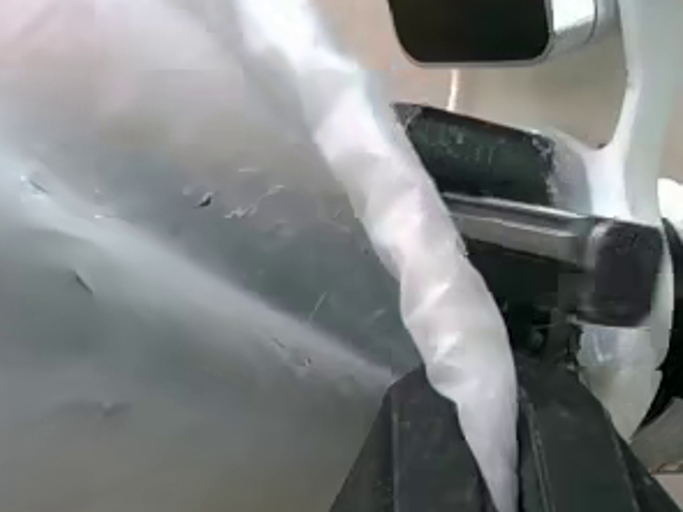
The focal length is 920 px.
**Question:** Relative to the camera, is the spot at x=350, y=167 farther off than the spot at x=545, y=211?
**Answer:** no

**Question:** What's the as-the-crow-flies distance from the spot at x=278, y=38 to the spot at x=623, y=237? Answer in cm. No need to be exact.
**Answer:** 4

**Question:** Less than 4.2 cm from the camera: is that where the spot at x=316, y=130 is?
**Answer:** no

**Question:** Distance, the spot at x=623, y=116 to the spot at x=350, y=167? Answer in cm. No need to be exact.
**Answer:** 6

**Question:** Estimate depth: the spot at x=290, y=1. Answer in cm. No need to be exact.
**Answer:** 10

